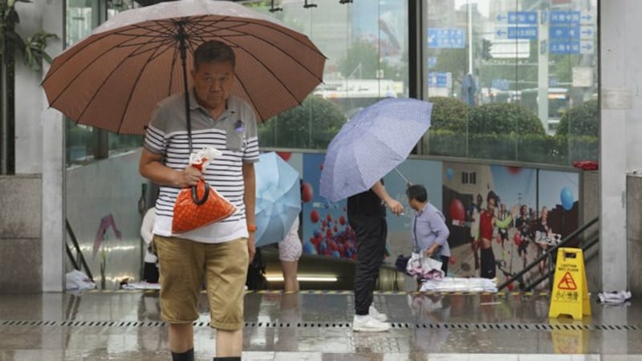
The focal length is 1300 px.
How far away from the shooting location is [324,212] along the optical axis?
2027 cm

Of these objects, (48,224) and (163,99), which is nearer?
(163,99)

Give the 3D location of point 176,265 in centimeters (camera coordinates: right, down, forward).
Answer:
(-69, 40, 618)

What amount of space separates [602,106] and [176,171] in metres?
5.32

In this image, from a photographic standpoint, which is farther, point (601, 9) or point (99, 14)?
point (99, 14)

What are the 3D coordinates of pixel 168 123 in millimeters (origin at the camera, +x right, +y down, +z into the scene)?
(-723, -269, 6164)

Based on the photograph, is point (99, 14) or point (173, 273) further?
point (99, 14)

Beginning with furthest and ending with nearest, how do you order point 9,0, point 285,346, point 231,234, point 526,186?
point 526,186 > point 9,0 > point 285,346 > point 231,234

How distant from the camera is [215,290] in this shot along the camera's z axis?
6094 millimetres

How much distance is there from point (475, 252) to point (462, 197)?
0.90 meters

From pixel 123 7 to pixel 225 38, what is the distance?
10946 mm

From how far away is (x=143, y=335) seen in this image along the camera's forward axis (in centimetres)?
872

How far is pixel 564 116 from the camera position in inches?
612

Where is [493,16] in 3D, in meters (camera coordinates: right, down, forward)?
(2.36, -2.25, 17.80)

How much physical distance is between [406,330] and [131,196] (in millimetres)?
9847

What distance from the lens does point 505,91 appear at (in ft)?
57.3

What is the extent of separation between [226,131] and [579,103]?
31.7 ft

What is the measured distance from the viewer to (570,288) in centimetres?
953

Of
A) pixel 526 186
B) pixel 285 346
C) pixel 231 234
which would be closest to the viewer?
pixel 231 234

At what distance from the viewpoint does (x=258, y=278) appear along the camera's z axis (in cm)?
1479

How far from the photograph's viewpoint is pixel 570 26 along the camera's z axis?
50.4 ft

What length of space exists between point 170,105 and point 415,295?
5.08 metres

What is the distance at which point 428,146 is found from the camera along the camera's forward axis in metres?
19.6
